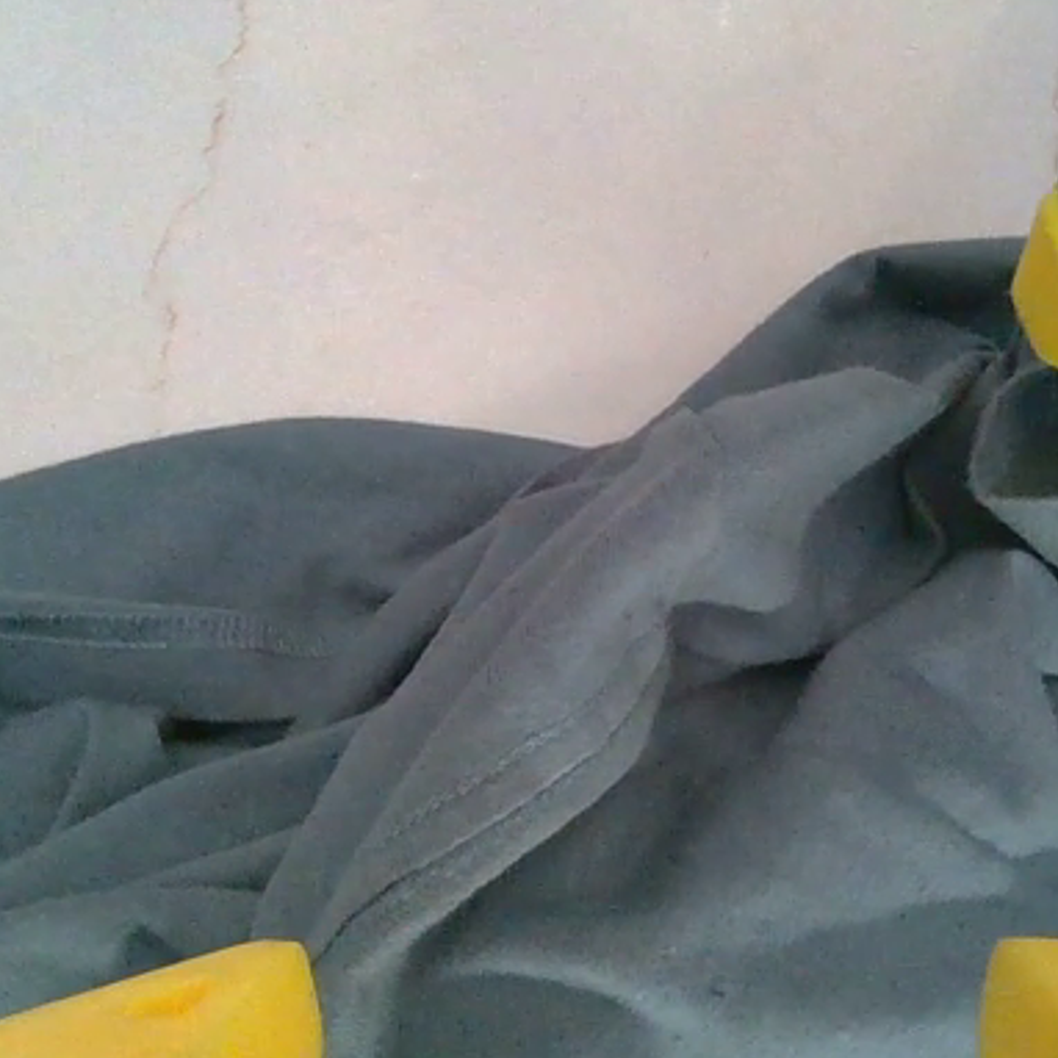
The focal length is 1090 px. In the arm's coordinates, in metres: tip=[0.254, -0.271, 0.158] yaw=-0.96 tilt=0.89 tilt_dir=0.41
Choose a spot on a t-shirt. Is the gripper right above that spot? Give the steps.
T-shirt: pixel (660, 760)
Where the gripper would land: (534, 1027)
Offset right in the picture ≈ 0.022 m
Offset up in the picture ≈ 0.043 m
Picture right, in the arm's axes = (cos(yaw), sin(yaw)) = (cos(-0.96), sin(-0.96)) = (0.574, -0.819)
Picture up, in the arm's axes = (-sin(yaw), cos(yaw)) = (0.819, 0.574)
Move = offset right · picture right + offset up · picture up = 0.022 · (0.574, -0.819) + 0.043 · (0.819, 0.574) = (0.048, 0.007) m
Goal = tip + move = (0.254, -0.271) + (0.048, 0.007) = (0.302, -0.264) m
Length of the move = √(0.048² + 0.007²) = 0.049 m
Lined up (within 0.02 m)? 0.049 ≥ 0.02, so no
